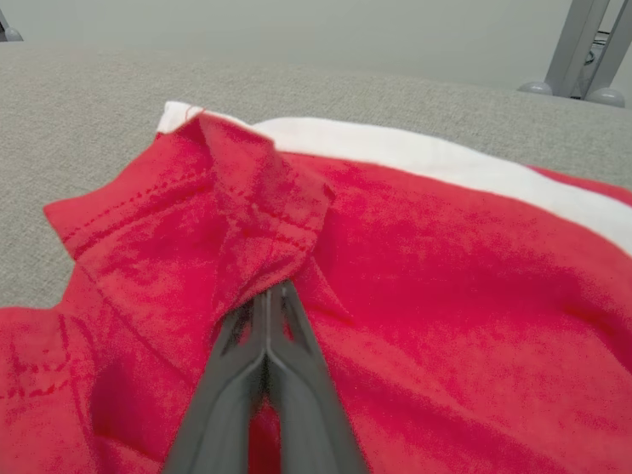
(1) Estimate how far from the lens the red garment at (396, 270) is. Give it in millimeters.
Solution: 141 mm
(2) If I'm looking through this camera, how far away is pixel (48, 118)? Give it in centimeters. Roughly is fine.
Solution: 27 cm
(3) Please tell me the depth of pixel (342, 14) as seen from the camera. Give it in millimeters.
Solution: 512 mm
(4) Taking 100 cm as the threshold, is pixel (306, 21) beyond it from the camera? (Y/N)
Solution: N
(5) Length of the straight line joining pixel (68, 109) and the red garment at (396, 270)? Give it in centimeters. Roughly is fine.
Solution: 26 cm
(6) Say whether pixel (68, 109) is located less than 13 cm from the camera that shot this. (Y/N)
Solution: N
